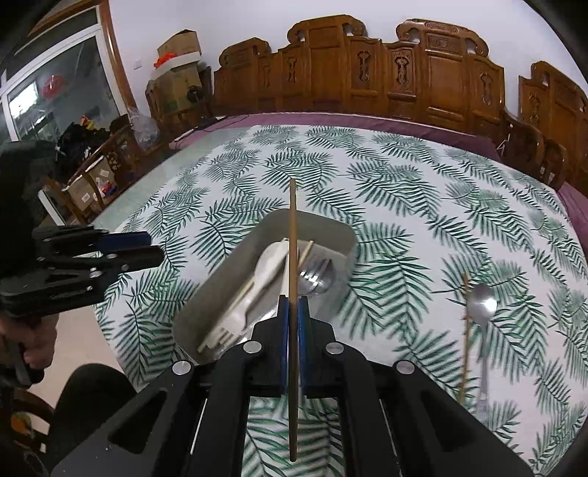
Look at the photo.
> From where this photo was taken, how far away is the tray at (x=206, y=305)? Tell me briefly.
Approximately 9.2 in.
> Distance of the metal spoon at (x=483, y=301) from the lens? Tell me briefly.
7.2 in, roughly.
> What is the distance between the camera and the point at (x=247, y=142)? Answer in a sentence.
It's 26.4 in away.
> What is the distance between the camera and the point at (x=450, y=326)? Tell me briefly.
Approximately 7.6 in.
> Depth to the point at (x=125, y=177), please. Tell me briefly.
Close to 37.6 in.
> Need the closer of the point at (x=270, y=175) and the point at (x=129, y=111) to the camera. Answer in a sentence.
I'd say the point at (x=270, y=175).
> Any idea how far the point at (x=247, y=142) is from the tray at (x=206, y=305)? Tell me briefly.
Looks like 23.6 in.
> depth of the point at (x=195, y=92)
Answer in a sentence.
Its depth is about 55.3 in.
